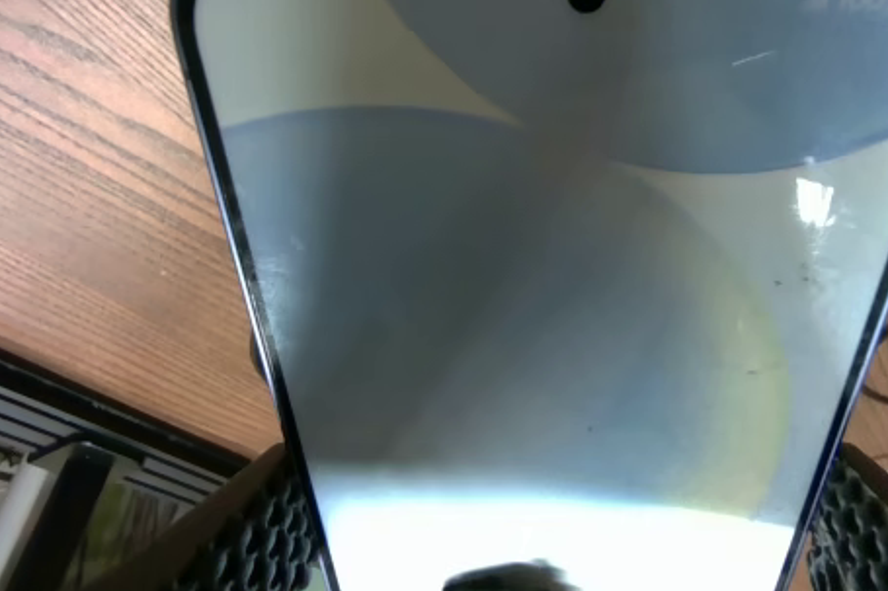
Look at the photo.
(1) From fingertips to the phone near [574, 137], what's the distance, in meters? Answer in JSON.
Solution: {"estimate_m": 0.056}
